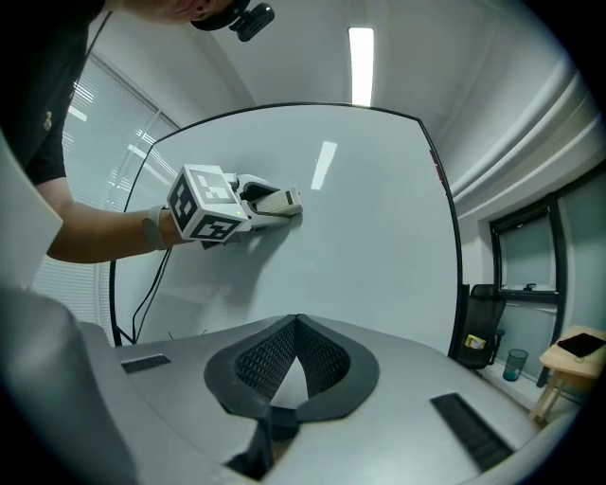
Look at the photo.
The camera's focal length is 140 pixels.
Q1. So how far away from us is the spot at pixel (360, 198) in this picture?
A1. about 28.1cm

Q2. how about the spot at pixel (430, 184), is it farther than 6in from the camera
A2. yep

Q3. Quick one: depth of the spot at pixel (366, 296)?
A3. about 24.7cm

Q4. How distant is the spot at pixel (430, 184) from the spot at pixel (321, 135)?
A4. about 30.7cm

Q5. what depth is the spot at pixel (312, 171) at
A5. about 30.2cm

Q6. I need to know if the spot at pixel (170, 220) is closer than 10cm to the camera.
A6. nope

